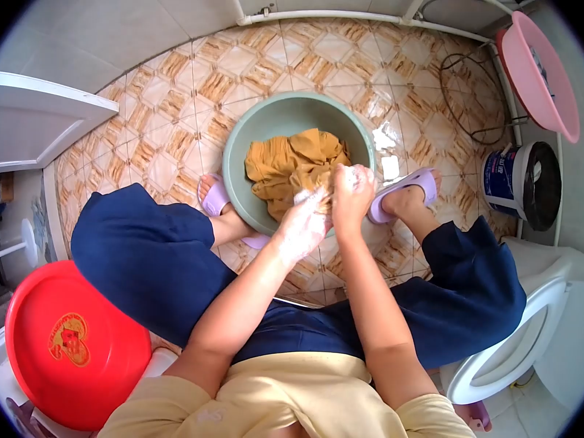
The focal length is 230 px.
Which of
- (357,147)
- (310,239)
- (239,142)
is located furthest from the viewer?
(357,147)

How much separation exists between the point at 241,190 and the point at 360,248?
325 millimetres

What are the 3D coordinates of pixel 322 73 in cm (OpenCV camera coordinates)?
(9.1, -42.8, 55.6)

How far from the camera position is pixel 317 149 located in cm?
51.6

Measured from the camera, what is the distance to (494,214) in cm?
60.4

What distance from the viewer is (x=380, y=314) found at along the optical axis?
0.304m

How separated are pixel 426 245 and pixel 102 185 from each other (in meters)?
1.086

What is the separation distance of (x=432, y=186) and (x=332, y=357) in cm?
52.2

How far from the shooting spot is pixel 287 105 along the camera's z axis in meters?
0.485

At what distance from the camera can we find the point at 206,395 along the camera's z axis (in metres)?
0.171

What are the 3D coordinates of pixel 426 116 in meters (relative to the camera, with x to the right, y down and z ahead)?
(0.426, -0.329, 0.563)

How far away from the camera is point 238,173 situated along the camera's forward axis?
1.760 feet

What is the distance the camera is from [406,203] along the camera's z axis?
0.526m

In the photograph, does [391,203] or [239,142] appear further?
[391,203]

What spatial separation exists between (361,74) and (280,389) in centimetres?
75.1

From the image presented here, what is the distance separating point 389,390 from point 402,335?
9.9cm

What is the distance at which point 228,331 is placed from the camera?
0.954ft

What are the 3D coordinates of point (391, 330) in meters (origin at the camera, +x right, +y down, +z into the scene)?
(0.156, 0.172, 0.293)

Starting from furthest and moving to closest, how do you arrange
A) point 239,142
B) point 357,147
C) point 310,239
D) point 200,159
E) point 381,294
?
1. point 200,159
2. point 357,147
3. point 239,142
4. point 310,239
5. point 381,294

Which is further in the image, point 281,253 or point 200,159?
point 200,159

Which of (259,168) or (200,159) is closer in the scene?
(259,168)

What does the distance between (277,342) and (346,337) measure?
126 mm

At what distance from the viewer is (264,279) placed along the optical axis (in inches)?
13.24
